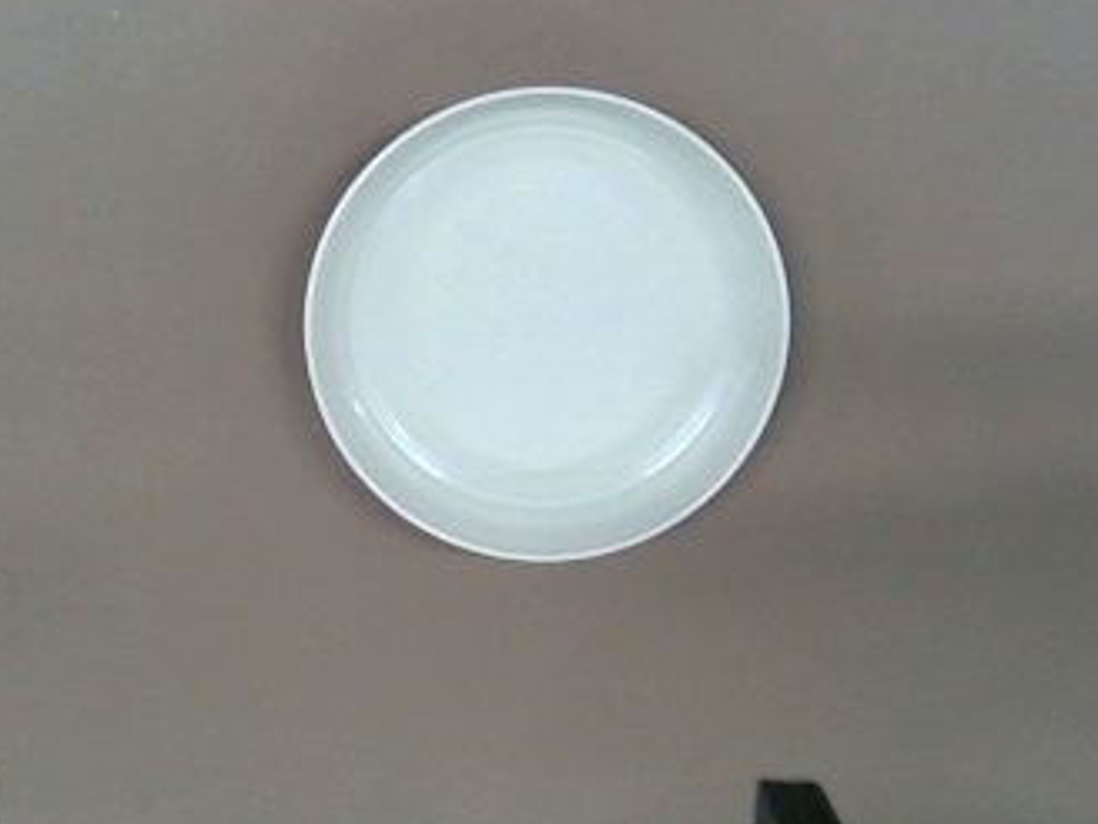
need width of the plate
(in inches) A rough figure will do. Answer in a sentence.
The real-world width of the plate is close to 8 in.
